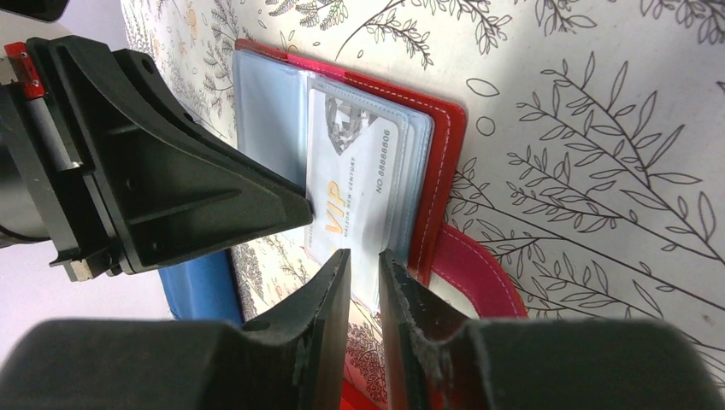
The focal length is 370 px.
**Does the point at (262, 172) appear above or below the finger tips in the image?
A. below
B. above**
B. above

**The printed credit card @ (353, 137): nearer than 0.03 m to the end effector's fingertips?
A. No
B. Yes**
A. No

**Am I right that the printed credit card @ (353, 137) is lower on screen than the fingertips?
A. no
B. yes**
A. no

